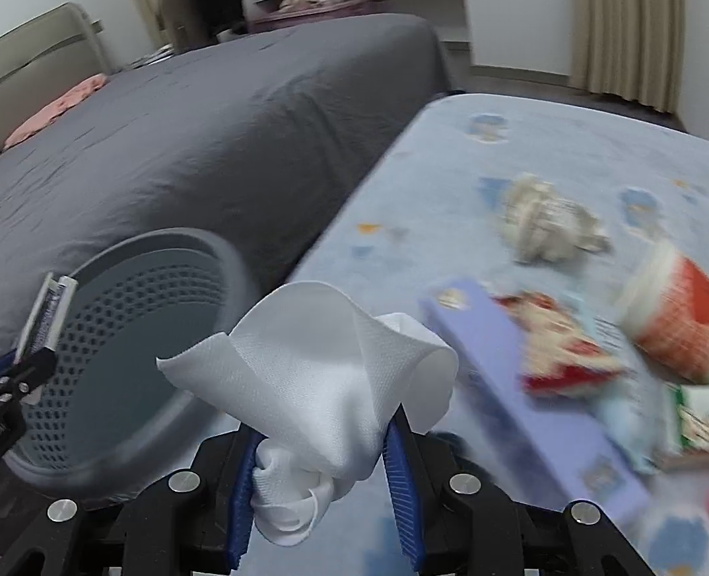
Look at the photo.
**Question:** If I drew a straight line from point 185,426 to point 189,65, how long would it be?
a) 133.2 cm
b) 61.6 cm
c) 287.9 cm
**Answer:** a

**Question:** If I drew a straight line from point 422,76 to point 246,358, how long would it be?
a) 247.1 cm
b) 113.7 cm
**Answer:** b

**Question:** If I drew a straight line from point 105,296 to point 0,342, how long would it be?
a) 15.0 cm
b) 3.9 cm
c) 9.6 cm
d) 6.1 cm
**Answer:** a

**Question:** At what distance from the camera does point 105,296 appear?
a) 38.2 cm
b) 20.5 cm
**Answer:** a

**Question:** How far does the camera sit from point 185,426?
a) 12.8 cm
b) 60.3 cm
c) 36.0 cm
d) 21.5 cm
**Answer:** d

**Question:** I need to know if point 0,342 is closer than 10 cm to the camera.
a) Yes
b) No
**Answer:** b

